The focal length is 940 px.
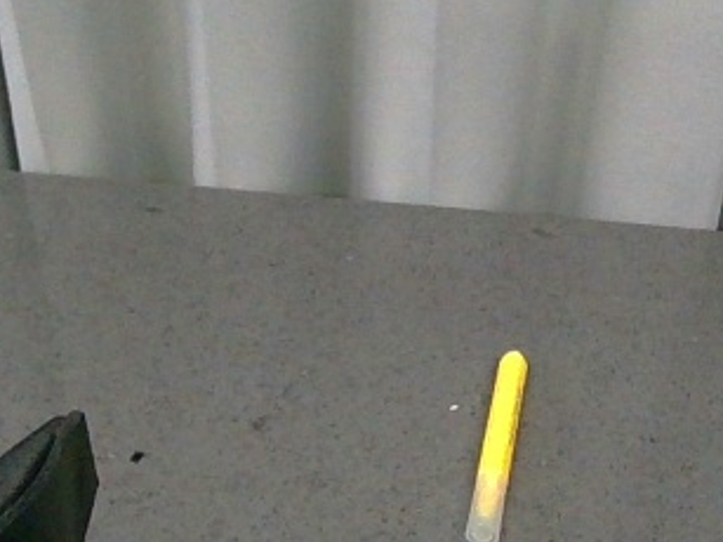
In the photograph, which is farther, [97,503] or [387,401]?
[387,401]

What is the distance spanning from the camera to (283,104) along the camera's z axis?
67.4 centimetres

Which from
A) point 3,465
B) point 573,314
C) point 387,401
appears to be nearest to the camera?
point 3,465

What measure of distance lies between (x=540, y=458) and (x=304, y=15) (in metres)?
0.340

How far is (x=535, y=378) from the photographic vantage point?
531mm

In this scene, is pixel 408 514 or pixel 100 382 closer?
pixel 408 514

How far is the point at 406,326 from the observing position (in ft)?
1.872

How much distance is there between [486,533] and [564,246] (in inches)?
10.99

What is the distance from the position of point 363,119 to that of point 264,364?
0.221m

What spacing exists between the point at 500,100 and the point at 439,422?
258 mm

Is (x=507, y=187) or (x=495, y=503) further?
(x=507, y=187)

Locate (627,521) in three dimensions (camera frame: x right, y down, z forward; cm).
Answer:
(12.5, 11.8, 44.1)

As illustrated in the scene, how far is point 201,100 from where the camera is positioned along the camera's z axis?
2.143ft

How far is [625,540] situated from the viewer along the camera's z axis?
0.431 meters

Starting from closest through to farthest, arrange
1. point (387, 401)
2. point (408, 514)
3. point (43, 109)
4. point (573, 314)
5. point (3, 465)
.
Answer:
1. point (3, 465)
2. point (408, 514)
3. point (387, 401)
4. point (573, 314)
5. point (43, 109)

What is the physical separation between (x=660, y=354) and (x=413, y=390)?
15.2cm

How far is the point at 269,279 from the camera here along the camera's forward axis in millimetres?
612

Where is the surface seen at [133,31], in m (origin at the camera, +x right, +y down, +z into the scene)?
(-0.163, -0.171, 0.673)

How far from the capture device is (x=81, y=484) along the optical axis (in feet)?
0.329

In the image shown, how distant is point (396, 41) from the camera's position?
62.5 centimetres

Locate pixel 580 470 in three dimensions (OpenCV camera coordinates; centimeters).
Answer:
(11.0, 9.9, 46.9)

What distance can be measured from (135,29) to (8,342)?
0.250 metres

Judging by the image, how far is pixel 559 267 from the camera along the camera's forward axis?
2.073 ft
